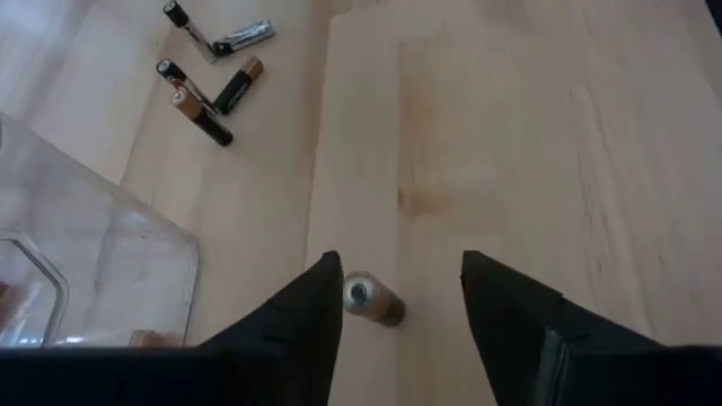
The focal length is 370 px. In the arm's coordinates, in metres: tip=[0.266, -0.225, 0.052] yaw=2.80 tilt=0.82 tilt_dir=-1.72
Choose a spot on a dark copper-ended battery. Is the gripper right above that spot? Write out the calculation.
Dark copper-ended battery: at (370, 299)
Where the gripper would land: (413, 303)
Offset right in the picture: about -0.009 m
Offset up in the picture: about -0.007 m
Picture right, in the arm's axes = (cos(yaw), sin(yaw)) = (cos(2.80), sin(2.80)) = (-0.942, 0.335)
Picture up, in the arm's axes = (-sin(yaw), cos(yaw)) = (-0.335, -0.942)
Move = offset right * picture right + offset up * picture up = -0.009 * (-0.942, 0.335) + (-0.007) * (-0.335, -0.942) = (0.011, 0.004) m
Target = tip + move = (0.266, -0.225) + (0.011, 0.004) = (0.277, -0.221) m
Length of the move = sqrt(0.011^2 + 0.004^2) = 0.012 m
Lined up (within 0.02 m)? 0.012 < 0.02, so yes
